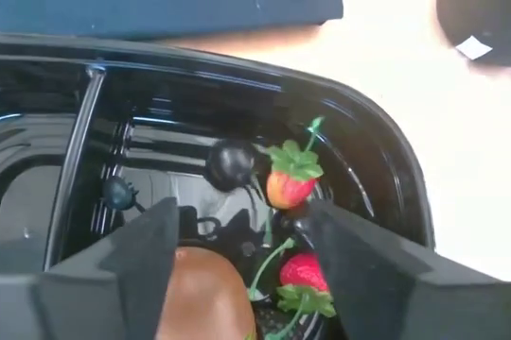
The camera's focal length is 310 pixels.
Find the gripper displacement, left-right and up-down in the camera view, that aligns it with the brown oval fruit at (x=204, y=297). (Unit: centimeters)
left: 1.3 centimetres and down: 2.2 centimetres
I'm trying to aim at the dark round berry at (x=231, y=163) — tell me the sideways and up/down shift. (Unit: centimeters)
left: 0.2 centimetres and up: 1.0 centimetres
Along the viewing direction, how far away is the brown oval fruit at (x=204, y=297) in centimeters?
10.5 centimetres
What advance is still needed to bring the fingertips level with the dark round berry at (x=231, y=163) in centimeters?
3.5 centimetres
